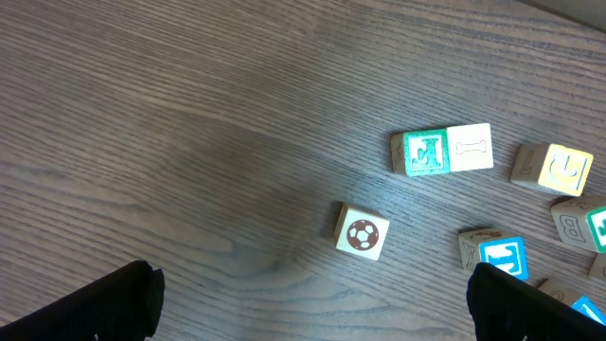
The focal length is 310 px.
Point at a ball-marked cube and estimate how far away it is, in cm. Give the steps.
Location: (361, 231)
Edges: (337, 225), (385, 238)
Span in the image = √((385 − 337)² + (238 − 225)²) = 50 px
Physical span ≈ 3.3 cm
Depth = focal length × physical span ÷ span in the image = 310 × 3.3 ÷ 50 = 20.5 cm
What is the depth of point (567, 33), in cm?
23.7
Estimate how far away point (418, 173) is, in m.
0.209
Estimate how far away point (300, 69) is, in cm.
24.0
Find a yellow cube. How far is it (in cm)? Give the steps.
Location: (552, 166)
Edges: (546, 190), (557, 145)
Span in the image = √((557 − 546)² + (190 − 145)²) = 46 px
Physical span ≈ 3.2 cm
Depth = focal length × physical span ÷ span in the image = 310 × 3.2 ÷ 46 = 21.6 cm
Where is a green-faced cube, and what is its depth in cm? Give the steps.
Location: (419, 147)
Edges: (418, 132), (421, 174)
Span in the image = √((421 − 418)² + (174 − 132)²) = 42 px
Physical span ≈ 2.9 cm
Depth = focal length × physical span ÷ span in the image = 310 × 2.9 ÷ 42 = 21.4 cm
